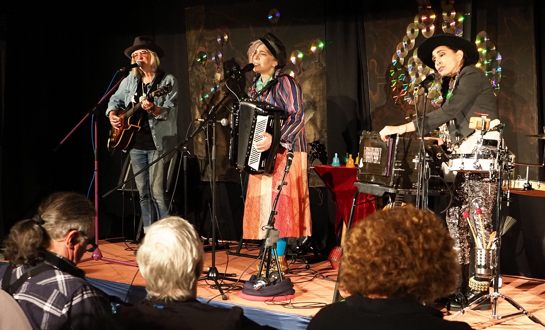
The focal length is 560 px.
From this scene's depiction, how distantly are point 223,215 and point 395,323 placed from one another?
5.18 meters

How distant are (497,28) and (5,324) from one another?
14.9ft

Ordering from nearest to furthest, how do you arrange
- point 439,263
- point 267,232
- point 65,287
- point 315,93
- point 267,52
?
1. point 439,263
2. point 65,287
3. point 267,232
4. point 267,52
5. point 315,93

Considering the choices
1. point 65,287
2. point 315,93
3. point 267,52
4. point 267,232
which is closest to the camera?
point 65,287

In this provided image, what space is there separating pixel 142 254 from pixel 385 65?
4.18m

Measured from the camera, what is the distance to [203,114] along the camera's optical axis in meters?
6.53

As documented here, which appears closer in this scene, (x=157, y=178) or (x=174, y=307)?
(x=174, y=307)

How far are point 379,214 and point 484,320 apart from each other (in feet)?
7.91

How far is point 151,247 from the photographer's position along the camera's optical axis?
1843mm

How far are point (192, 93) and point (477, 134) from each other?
12.0ft

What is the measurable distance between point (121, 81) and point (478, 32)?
3.33 m

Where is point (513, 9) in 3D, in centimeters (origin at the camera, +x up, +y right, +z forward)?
(135, 209, 488)

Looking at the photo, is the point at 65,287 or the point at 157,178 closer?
the point at 65,287

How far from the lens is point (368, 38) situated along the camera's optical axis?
5586 millimetres

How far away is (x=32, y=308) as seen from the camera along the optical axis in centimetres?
201

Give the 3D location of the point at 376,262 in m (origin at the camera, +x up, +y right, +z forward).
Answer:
(-0.27, 0.29, 1.55)

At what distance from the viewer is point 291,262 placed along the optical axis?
539 cm

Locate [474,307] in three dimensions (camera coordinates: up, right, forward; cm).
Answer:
(-96, 137, 380)

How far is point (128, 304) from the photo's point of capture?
3.37 metres

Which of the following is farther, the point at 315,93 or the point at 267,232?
the point at 315,93

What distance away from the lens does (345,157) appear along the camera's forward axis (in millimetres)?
5695

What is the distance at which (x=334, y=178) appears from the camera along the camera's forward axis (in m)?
5.11

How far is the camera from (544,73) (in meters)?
4.79
